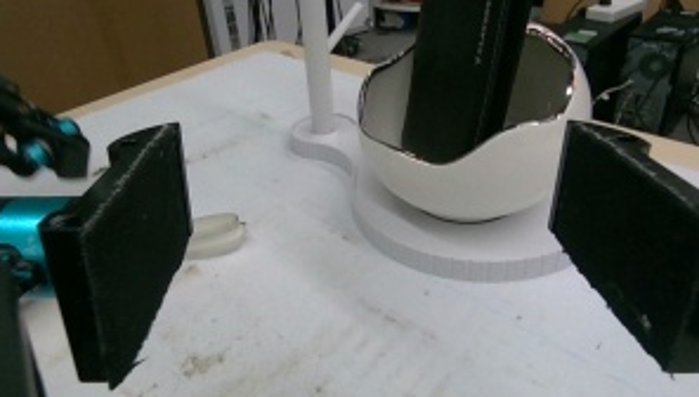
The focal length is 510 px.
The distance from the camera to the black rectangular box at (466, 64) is 28.0 cm.
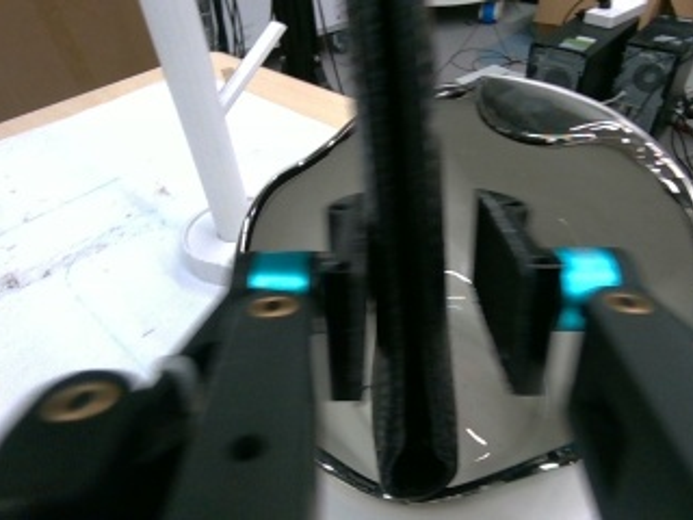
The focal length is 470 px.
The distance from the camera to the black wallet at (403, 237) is 8.5 cm.
